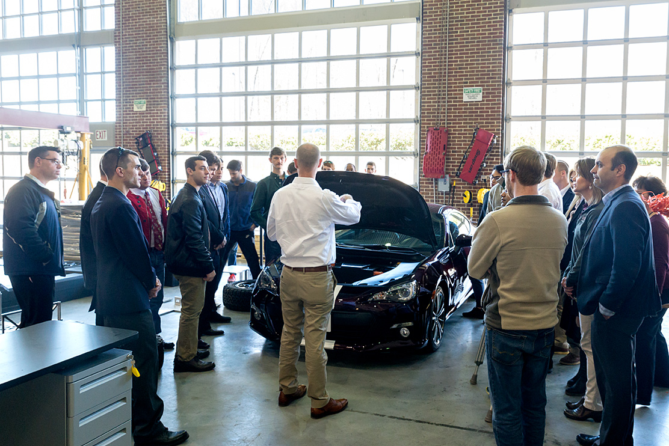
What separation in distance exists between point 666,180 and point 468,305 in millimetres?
5245

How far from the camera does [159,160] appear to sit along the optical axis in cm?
1266

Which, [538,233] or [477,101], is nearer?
[538,233]

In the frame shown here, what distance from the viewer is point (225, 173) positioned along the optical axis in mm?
13607

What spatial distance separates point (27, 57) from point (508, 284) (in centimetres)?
1556

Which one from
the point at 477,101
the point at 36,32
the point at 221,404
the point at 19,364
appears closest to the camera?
the point at 19,364

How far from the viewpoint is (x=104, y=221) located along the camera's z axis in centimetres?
313

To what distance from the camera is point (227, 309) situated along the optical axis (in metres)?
6.76

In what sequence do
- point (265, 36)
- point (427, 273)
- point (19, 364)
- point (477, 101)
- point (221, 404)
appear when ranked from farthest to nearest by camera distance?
point (265, 36)
point (477, 101)
point (427, 273)
point (221, 404)
point (19, 364)

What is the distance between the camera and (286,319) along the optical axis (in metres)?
3.81

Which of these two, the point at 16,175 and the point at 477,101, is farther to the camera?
the point at 16,175

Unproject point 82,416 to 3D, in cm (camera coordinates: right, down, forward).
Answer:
(-117, 90, 249)

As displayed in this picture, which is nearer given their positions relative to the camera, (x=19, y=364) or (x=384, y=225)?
(x=19, y=364)

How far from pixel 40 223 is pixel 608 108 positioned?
375 inches

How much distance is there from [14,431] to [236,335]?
3.17 metres

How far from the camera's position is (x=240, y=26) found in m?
12.0

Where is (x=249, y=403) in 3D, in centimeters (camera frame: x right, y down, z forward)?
(-62, 132, 395)

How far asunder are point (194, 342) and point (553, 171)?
11.2 ft

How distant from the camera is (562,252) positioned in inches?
102

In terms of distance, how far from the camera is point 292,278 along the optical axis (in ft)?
12.1

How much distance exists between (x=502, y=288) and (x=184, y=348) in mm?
2940

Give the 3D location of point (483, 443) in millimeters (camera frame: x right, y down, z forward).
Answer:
(927, 1373, 3343)

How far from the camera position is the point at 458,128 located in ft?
33.8
